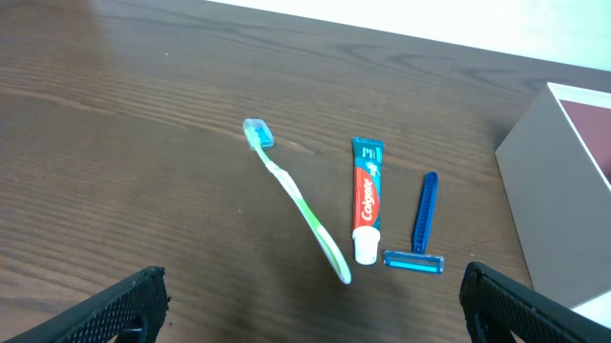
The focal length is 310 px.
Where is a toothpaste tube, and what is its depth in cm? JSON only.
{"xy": [368, 148], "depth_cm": 31.7}
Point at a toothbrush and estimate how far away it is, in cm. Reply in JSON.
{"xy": [258, 132], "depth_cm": 31.8}
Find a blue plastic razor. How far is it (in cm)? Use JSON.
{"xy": [414, 261], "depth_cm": 24.2}
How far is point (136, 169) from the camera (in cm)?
28.5
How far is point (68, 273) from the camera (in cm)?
21.5
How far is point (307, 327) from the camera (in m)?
0.21
